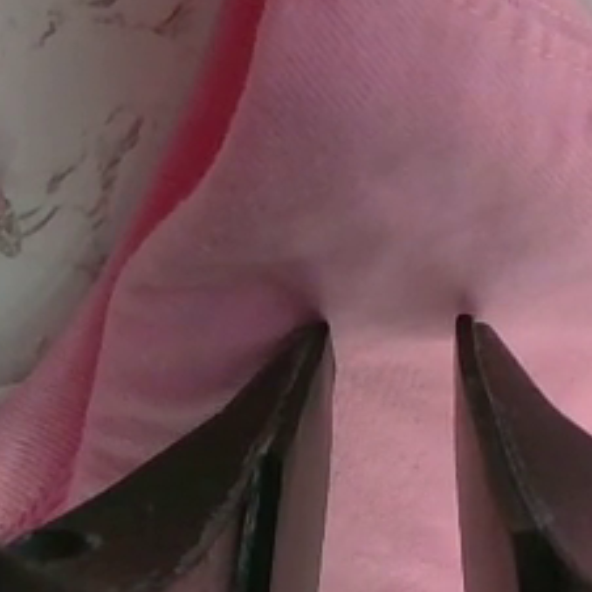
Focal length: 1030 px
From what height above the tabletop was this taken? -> It's 11.9 cm up.
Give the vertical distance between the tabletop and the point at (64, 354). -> Its height is 0.0 cm.
